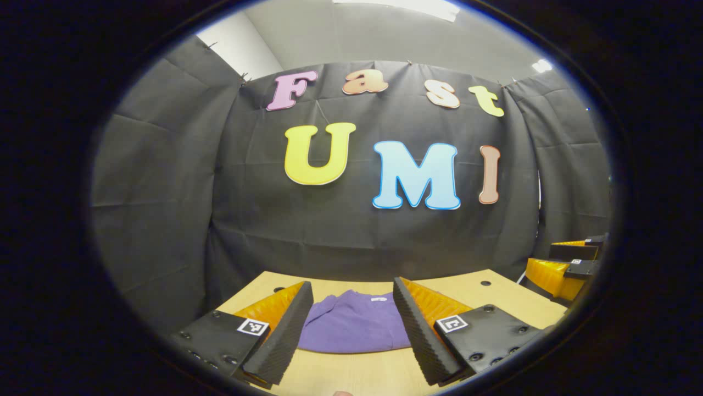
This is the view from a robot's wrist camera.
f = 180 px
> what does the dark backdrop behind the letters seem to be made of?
it looks like black cloth, with creases and folds in it.
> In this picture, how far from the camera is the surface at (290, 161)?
748 mm
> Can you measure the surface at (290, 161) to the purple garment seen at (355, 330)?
775 mm
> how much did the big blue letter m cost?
can't tell from a photo
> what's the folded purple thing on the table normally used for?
wearing as clothing
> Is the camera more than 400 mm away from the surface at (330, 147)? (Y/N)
Y
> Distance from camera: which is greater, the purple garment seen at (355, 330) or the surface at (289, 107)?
the surface at (289, 107)
